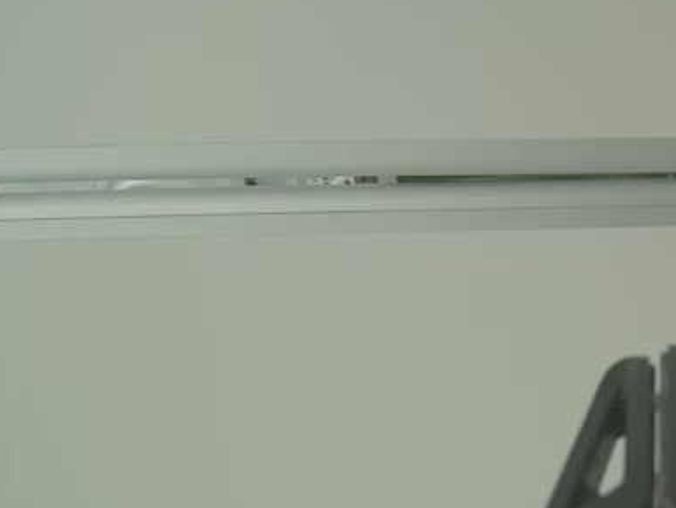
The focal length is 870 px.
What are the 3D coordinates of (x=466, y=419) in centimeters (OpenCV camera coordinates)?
(11.3, 15.4, 81.5)

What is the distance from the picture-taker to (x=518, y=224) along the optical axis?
0.704 meters

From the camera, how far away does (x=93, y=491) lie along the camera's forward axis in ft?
3.291

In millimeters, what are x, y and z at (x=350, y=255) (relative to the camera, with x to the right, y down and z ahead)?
(11, 2, 767)

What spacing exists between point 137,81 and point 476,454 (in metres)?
0.424

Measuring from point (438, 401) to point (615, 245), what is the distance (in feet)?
0.769

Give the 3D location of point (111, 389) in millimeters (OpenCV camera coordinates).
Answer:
(-200, 128, 921)

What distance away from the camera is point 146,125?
0.768m

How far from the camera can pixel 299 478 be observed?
0.912 meters

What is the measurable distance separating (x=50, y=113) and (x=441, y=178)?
302 millimetres

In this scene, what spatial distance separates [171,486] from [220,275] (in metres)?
0.270

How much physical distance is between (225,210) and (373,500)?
0.331 m

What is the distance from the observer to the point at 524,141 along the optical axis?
669 mm

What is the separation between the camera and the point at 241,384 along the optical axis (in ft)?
2.858

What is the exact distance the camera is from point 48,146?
31.67 inches

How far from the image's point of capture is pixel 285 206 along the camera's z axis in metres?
0.750

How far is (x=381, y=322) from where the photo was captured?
790 millimetres
